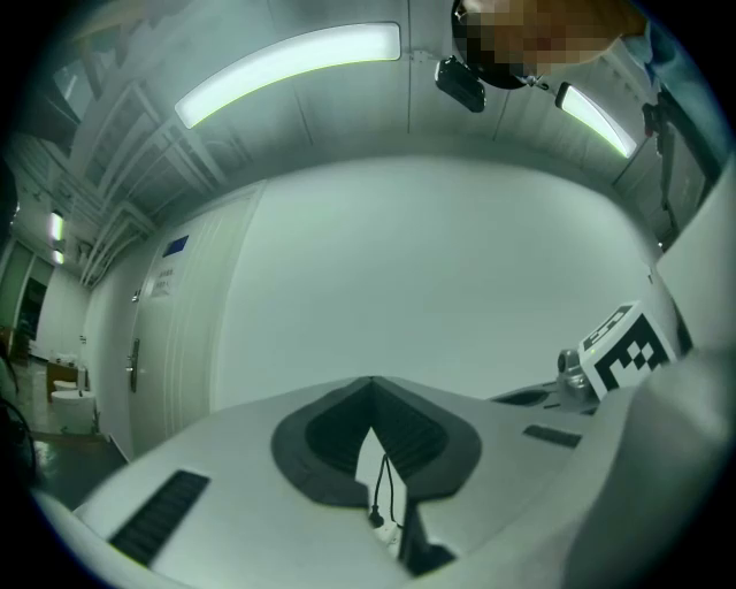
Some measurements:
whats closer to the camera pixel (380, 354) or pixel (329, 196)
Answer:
pixel (380, 354)
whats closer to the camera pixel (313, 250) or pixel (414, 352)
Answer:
pixel (414, 352)
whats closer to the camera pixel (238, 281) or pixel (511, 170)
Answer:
pixel (238, 281)
